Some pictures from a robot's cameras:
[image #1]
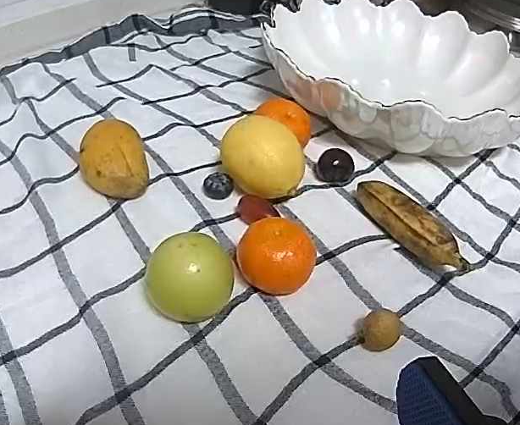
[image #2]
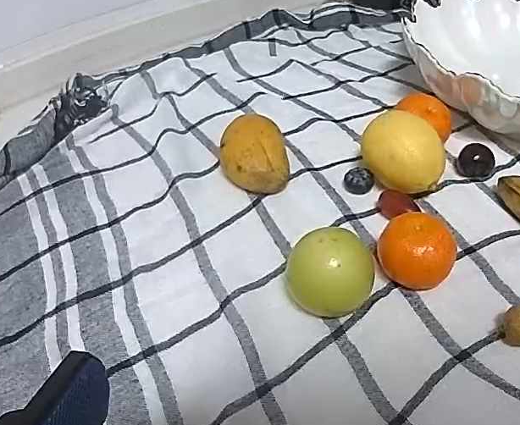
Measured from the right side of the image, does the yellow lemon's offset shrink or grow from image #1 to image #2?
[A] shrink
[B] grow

A

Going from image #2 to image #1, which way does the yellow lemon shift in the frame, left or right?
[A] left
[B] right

A

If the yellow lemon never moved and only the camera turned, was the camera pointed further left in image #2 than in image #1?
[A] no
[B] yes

B

